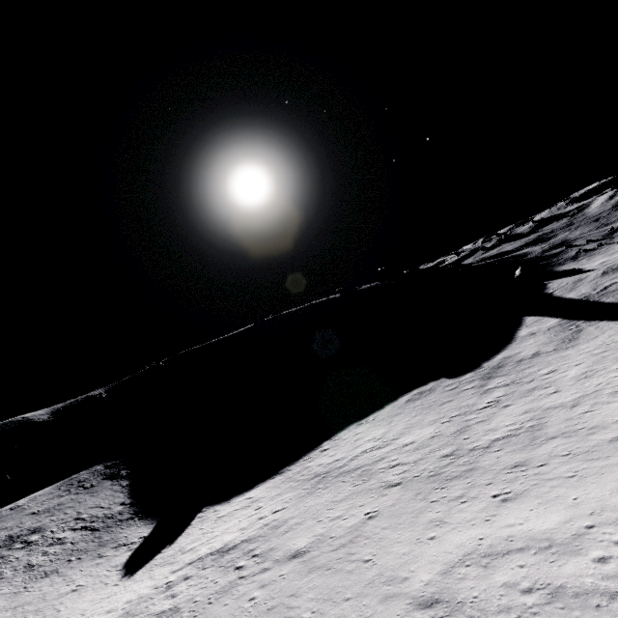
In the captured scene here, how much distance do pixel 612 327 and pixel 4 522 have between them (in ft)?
237

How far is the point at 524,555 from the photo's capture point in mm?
10125

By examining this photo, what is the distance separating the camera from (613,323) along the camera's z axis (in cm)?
2919

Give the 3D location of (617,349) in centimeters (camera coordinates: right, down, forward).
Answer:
(2412, 313, 2416)

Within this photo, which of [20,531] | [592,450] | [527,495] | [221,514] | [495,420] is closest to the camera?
[527,495]

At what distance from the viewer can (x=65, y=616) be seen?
20.7 metres

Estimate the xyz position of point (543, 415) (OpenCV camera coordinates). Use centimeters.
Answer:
(1451, 661, 1914)

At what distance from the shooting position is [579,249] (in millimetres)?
73250

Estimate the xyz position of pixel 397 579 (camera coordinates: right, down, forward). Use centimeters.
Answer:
(328, 1005, 1146)

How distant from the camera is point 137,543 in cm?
2911

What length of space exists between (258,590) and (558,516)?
1317 centimetres

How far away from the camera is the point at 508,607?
8.74 metres

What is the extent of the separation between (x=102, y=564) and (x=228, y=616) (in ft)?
70.5

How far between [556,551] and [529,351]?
2793 cm

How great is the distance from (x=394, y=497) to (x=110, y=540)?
3106 cm

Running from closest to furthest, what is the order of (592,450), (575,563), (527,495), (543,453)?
1. (575,563)
2. (527,495)
3. (592,450)
4. (543,453)

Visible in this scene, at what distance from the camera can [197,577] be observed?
18781mm

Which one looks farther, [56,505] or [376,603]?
[56,505]

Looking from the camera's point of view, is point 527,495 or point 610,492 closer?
point 610,492

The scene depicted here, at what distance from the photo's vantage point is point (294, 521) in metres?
19.8

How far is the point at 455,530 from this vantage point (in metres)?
12.6

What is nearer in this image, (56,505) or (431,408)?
(431,408)

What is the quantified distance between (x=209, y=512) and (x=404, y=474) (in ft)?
70.4
